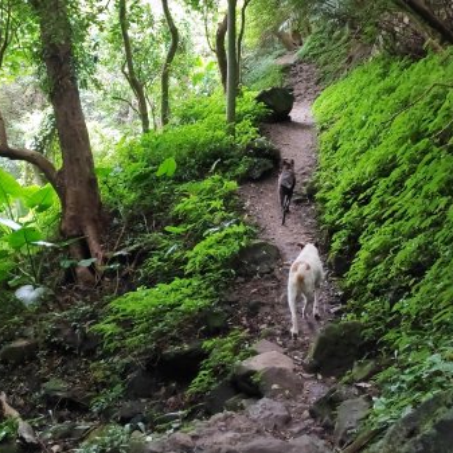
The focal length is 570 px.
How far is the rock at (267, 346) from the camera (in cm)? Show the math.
Edge pixels: (250, 347), (281, 347)
Physical size ≈ 34.8 cm
Size in pixels = 281 - 250 = 31 px
Distance from the camera = focal length · physical size / size in pixels = 570 · 34.8 / 31 = 639.9 cm
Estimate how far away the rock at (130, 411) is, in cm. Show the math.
Edge pixels: (115, 412), (145, 412)
Physical size ≈ 32.6 cm
Size in pixels = 145 - 115 = 30 px
Distance from the camera = focal length · physical size / size in pixels = 570 · 32.6 / 30 = 619.4 cm
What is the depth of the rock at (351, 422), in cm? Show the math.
Edge pixels: (364, 397), (335, 441)
Physical size ≈ 39.7 cm
Size in pixels = √((364 - 335)² + (441 - 397)²) = 53 px
Distance from the camera = focal length · physical size / size in pixels = 570 · 39.7 / 53 = 427.0 cm
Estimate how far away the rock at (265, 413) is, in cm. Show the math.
Edge pixels: (246, 414), (290, 414)
Physical size ≈ 37.9 cm
Size in pixels = 290 - 246 = 44 px
Distance from the camera = focal length · physical size / size in pixels = 570 · 37.9 / 44 = 491.0 cm
